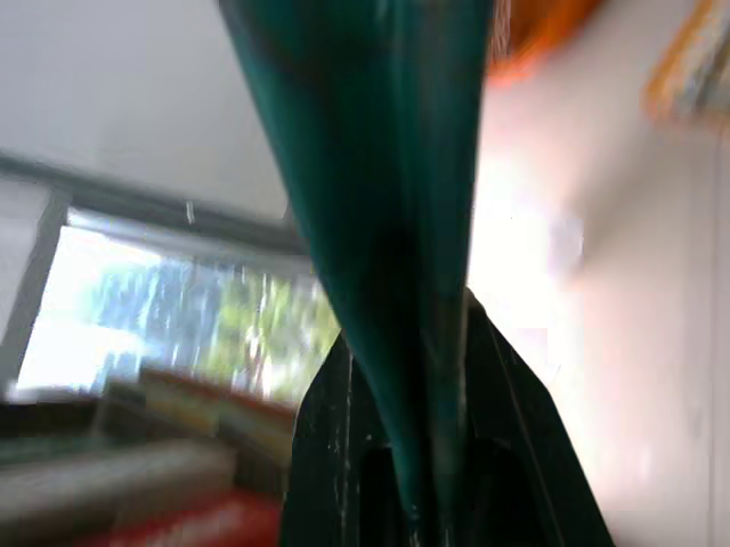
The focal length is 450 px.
In this picture, how far from the camera is the spot at pixel x=526, y=394? Answer in inches. Roughly is fine.
Answer: The spot at pixel x=526, y=394 sits about 3 in away.
the spot at pixel x=537, y=425 further than 1.7 in from cam
Answer yes or no.
Answer: Yes.
Does the spot at pixel x=446, y=500 sit beyond the 3.9 in mark from the camera? Answer yes or no.
Answer: No.
Is the spot at pixel x=418, y=494 nearer than 5 in to the camera or not? Answer yes or no.
Answer: Yes.
